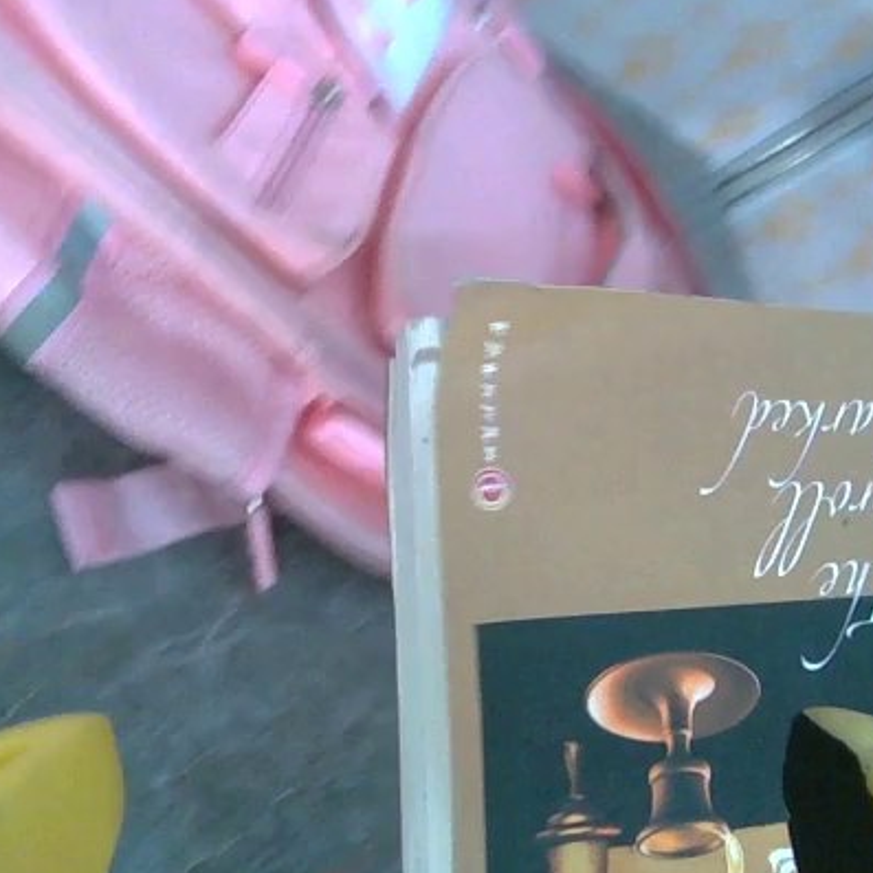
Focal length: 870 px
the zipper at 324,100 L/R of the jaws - Left.
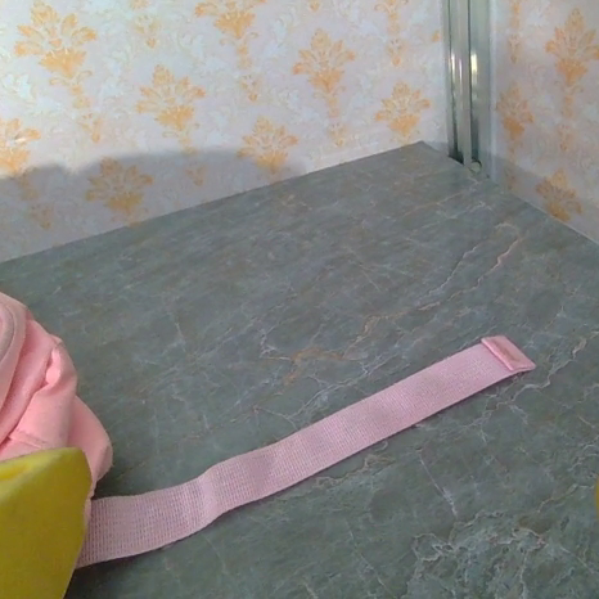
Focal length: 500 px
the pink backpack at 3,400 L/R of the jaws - Left.
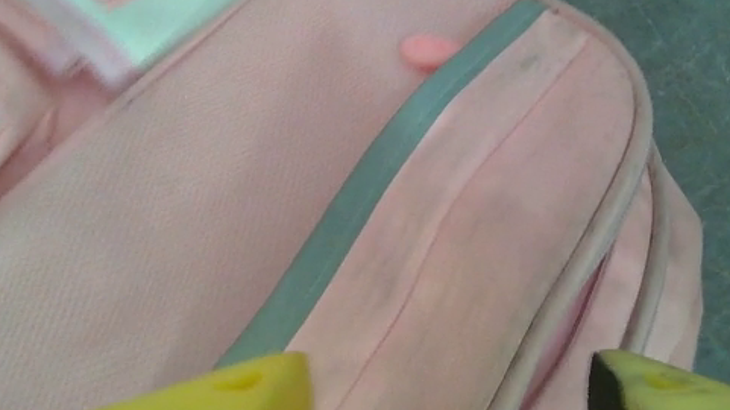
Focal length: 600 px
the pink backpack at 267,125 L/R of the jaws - Left.
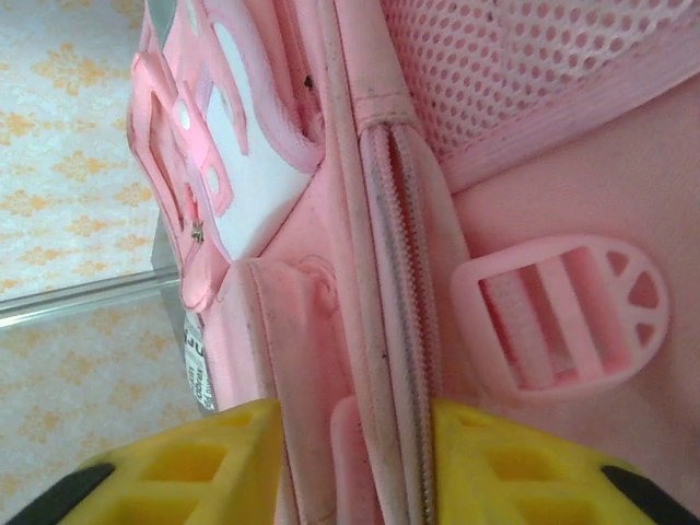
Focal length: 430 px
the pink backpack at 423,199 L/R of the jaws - Right.
